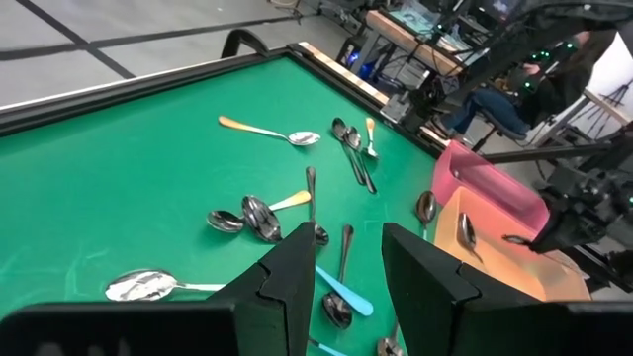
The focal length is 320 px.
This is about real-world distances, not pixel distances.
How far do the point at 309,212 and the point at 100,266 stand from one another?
0.816 ft

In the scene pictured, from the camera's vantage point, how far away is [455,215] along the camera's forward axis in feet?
1.66

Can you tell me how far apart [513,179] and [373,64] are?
2137 mm

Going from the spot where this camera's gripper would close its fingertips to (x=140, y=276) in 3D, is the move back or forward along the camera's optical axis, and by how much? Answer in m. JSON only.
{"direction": "forward", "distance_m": 0.176}

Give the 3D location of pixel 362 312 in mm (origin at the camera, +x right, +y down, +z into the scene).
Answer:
(49, 150, 364)

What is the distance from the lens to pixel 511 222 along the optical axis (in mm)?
576

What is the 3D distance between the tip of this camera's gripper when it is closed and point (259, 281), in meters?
0.05

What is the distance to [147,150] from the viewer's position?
0.40 m

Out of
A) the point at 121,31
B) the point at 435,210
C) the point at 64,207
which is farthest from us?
the point at 121,31

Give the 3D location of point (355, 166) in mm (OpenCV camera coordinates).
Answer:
(65, -26, 584)

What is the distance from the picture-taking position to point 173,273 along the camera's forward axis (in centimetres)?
30.5

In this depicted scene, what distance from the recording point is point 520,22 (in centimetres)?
58.1

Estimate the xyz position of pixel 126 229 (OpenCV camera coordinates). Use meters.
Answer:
(-0.192, 0.048, 0.315)

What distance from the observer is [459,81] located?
0.69 m

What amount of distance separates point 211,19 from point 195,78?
2.60 meters

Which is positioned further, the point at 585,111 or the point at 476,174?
the point at 585,111

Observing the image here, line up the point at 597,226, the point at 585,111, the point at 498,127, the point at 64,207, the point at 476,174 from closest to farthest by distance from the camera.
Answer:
the point at 64,207, the point at 597,226, the point at 476,174, the point at 498,127, the point at 585,111

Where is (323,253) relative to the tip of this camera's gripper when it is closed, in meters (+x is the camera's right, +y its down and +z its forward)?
(-0.005, 0.073, 0.298)

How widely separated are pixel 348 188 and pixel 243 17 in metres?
3.13

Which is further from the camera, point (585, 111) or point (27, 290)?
point (585, 111)

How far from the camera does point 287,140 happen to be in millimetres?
546

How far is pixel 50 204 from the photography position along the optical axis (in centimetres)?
29.9

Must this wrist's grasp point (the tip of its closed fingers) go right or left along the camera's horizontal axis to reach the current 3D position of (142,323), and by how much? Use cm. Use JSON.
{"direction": "left", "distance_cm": 3.0}

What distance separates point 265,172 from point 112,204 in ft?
0.65

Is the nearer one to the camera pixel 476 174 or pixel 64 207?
pixel 64 207

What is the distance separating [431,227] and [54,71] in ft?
6.12

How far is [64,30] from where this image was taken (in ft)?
5.82
